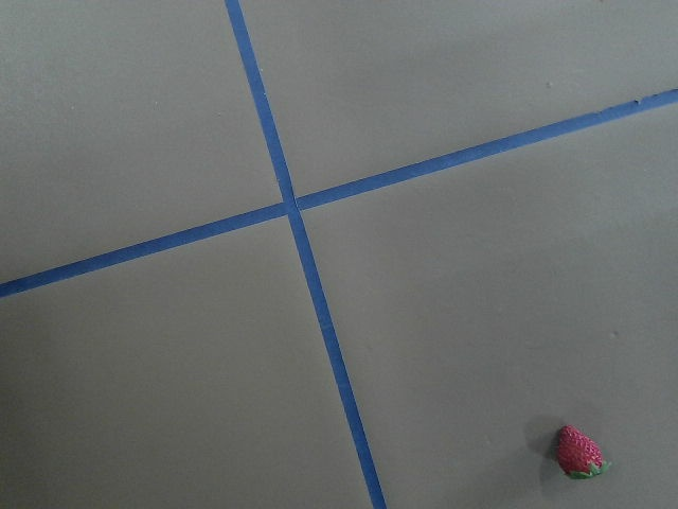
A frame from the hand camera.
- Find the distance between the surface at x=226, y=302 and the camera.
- 14.5 inches, roughly.
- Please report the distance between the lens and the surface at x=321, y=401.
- Approximately 14.6 inches.
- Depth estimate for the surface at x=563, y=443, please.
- Somewhere near 14.2 inches.
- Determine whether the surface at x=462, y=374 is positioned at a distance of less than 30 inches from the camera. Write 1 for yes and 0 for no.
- 1
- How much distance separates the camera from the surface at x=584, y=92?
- About 14.3 inches from the camera.
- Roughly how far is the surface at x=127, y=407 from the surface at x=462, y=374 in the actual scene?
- About 9.9 inches, straight-line.
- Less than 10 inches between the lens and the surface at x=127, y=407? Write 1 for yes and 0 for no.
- 0
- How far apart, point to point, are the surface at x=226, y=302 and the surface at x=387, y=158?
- About 6.3 inches apart.
